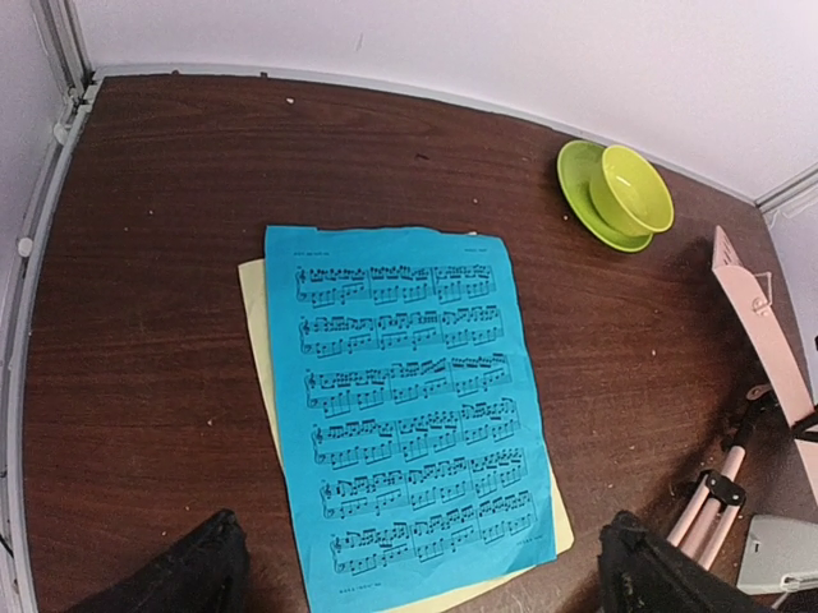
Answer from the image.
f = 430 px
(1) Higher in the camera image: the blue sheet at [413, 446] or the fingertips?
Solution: the blue sheet at [413, 446]
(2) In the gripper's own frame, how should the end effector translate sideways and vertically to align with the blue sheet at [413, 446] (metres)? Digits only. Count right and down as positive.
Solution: (-0.008, 0.126)
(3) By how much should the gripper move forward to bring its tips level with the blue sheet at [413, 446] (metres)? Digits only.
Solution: 0.180
